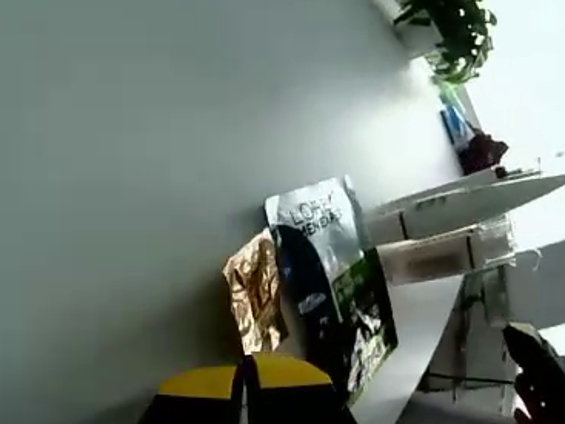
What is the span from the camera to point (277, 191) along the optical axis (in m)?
0.197

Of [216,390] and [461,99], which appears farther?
[461,99]

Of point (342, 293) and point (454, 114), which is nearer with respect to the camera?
point (342, 293)

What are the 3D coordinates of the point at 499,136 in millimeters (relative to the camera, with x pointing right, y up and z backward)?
(1594, 516, -1927)

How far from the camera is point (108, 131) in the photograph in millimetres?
121

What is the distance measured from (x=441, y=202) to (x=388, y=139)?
180 millimetres

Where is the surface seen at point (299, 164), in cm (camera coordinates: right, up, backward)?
(1.2, 3.2, -22.1)

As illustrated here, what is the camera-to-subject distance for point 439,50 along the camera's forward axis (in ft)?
2.565

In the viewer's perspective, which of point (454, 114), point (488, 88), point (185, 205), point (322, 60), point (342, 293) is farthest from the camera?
point (488, 88)

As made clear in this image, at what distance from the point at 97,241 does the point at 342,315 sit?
6.37 inches

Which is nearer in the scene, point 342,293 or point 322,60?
point 342,293

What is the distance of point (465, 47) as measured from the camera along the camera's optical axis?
717mm

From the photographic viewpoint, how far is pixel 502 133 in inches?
75.10

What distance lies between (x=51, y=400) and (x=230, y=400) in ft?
0.215

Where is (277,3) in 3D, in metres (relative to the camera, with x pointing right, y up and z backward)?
(0.003, 0.208, -0.281)

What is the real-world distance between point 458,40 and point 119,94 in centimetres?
92.0

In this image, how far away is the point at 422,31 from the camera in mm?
766

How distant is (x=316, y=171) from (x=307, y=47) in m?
0.143

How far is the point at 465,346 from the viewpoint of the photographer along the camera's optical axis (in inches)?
83.31

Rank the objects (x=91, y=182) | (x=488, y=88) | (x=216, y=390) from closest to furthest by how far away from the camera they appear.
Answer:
1. (x=216, y=390)
2. (x=91, y=182)
3. (x=488, y=88)

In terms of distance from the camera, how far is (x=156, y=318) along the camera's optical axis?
119mm

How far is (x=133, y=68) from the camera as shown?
0.138 meters

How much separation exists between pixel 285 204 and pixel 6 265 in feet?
0.494
